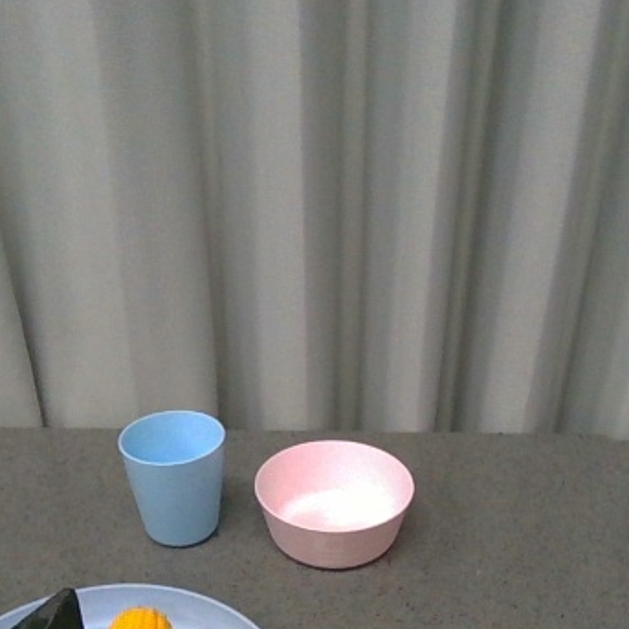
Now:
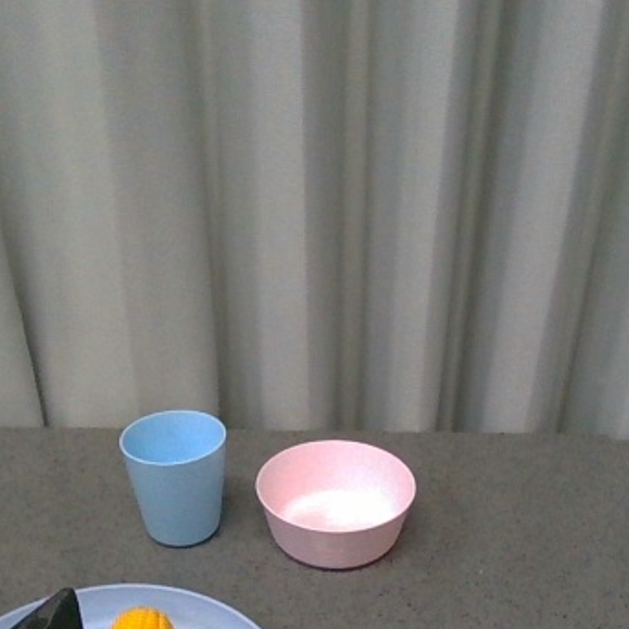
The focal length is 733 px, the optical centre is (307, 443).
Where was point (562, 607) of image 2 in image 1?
[559, 607]
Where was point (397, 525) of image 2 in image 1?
[395, 525]
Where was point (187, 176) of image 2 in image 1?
[186, 177]
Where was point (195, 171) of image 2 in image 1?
[193, 172]
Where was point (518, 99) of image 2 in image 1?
[515, 100]
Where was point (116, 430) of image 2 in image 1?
[115, 430]
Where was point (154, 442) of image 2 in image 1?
[153, 443]
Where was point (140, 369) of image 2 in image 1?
[138, 369]
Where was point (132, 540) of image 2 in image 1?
[131, 540]
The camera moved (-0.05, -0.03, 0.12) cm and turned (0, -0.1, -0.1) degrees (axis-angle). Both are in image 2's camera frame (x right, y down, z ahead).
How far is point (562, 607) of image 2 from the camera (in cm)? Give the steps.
Same point in image 1: (559, 607)
Lens distortion: small
Without the rotation = (559, 607) rotated by (0, 0.1, 0.1) degrees = (560, 608)
Parallax in x = 560 - 562 = -2 px, too small to triangulate
Depth by eye ≈ 49.5 cm
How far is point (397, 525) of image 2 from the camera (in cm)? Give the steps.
Same point in image 1: (395, 525)
Lens distortion: small
Without the rotation = (395, 525) rotated by (0, 0.1, 0.1) degrees = (396, 525)
Parallax in x = 396 - 397 = -1 px, too small to triangulate
Depth by eye ≈ 52.5 cm
